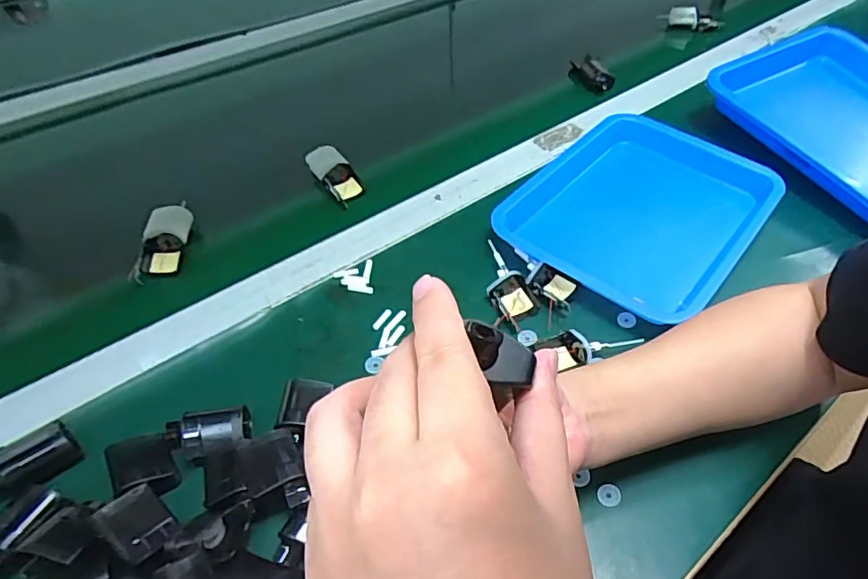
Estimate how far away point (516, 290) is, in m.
0.494
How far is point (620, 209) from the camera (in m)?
0.553
